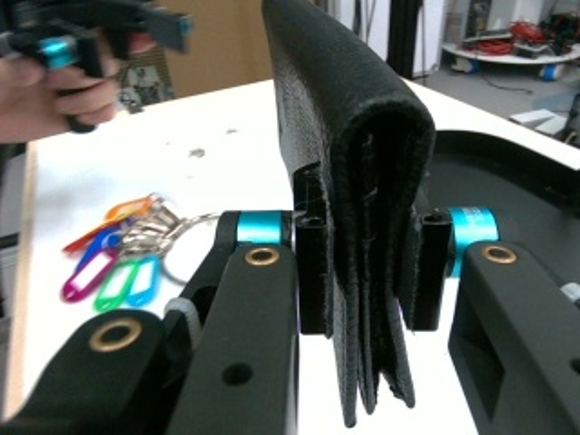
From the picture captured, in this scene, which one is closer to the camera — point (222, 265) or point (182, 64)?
point (222, 265)

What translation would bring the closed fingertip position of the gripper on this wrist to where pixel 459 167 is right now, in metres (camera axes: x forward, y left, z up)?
(0.291, -0.160, 0.059)

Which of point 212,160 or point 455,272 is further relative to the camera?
point 212,160

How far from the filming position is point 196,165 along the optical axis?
450 millimetres

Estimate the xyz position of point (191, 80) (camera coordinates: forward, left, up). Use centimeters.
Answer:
(195.4, 47.2, 66.4)

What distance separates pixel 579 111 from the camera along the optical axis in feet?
4.364

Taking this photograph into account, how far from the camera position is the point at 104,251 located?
1.017ft

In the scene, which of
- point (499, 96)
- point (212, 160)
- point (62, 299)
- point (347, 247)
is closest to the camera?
point (347, 247)

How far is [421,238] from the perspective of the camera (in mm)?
81

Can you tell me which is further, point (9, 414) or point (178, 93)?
point (178, 93)

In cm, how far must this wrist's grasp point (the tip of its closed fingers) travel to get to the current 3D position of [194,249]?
24.2

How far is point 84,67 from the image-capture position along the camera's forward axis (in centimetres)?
24.1

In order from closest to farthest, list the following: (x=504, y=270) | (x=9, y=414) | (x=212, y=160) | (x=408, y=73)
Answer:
(x=504, y=270)
(x=9, y=414)
(x=212, y=160)
(x=408, y=73)

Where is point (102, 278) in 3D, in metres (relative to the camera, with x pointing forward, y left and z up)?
(0.309, 0.140, -0.046)

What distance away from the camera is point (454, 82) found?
8.091 ft

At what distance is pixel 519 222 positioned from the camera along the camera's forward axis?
0.325 metres

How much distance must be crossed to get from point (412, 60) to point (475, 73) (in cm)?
152.8

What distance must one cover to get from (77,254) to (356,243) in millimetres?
316

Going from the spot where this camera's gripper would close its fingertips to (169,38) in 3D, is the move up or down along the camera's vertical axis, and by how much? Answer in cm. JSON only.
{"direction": "up", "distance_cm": 12.9}

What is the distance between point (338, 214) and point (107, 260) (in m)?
0.268

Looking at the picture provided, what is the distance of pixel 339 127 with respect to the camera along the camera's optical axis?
7.9cm

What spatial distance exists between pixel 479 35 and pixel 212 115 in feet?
9.105

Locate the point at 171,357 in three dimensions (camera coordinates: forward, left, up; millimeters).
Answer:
(62, 18, -22)

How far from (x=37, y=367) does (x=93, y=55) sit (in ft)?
0.625

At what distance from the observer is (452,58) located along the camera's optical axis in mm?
2827

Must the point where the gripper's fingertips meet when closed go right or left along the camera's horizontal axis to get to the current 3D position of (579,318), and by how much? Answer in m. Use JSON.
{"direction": "right", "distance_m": 0.024}

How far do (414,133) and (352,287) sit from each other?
0.120 feet
